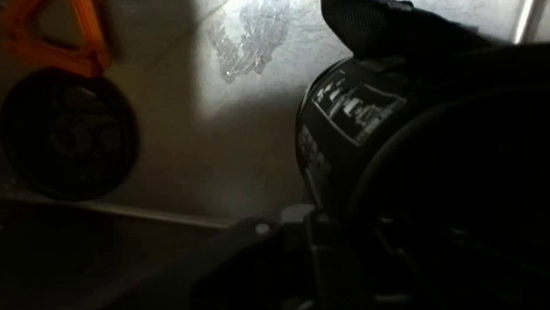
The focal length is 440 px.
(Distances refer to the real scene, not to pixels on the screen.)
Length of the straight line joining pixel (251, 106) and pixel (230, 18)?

2.6 in

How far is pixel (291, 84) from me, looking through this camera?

12.7 in

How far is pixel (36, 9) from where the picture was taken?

11.9 in

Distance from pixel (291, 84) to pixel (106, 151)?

6.0 in

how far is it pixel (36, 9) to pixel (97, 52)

2.2 in

